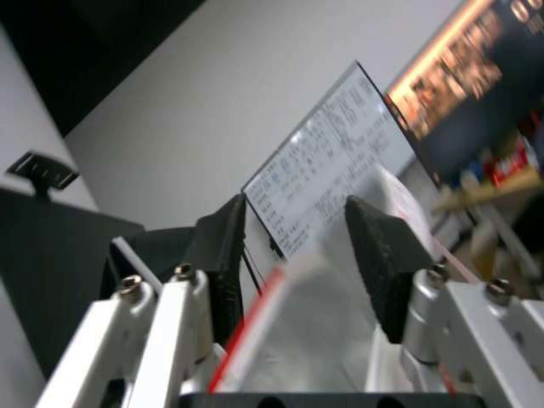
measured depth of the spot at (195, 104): 246.1cm
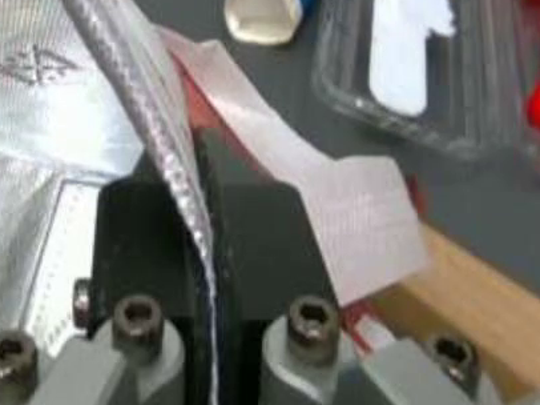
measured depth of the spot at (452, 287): 33.8cm
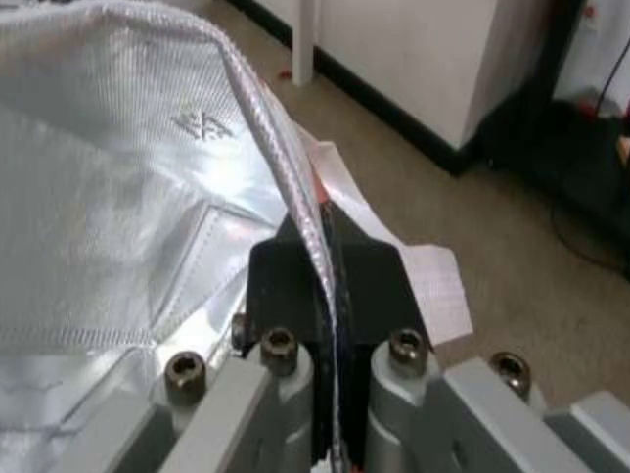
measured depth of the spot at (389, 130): 117.0cm
